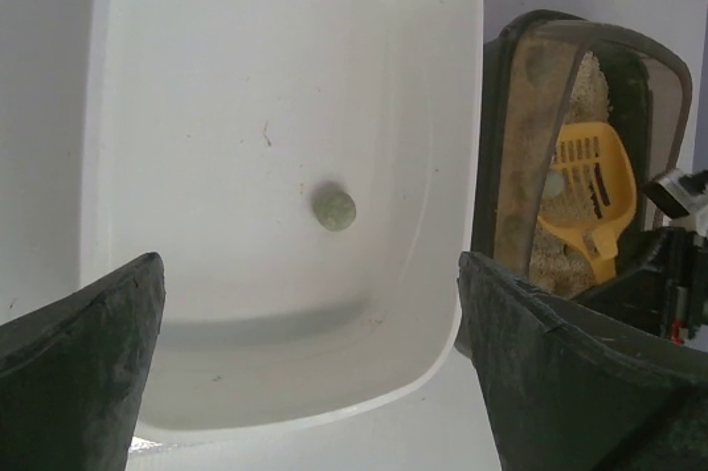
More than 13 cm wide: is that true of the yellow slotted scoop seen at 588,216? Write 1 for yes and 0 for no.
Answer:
0
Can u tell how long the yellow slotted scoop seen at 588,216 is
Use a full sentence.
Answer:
The maximum extent of the yellow slotted scoop seen at 588,216 is roughly 13.4 cm.
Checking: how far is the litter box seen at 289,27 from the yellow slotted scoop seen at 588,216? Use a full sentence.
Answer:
Going straight from the litter box seen at 289,27 to the yellow slotted scoop seen at 588,216 covers 35.4 cm.
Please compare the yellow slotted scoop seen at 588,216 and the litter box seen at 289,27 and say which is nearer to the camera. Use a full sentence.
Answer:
Of the yellow slotted scoop seen at 588,216 and the litter box seen at 289,27, the lower depth value goes to the litter box.
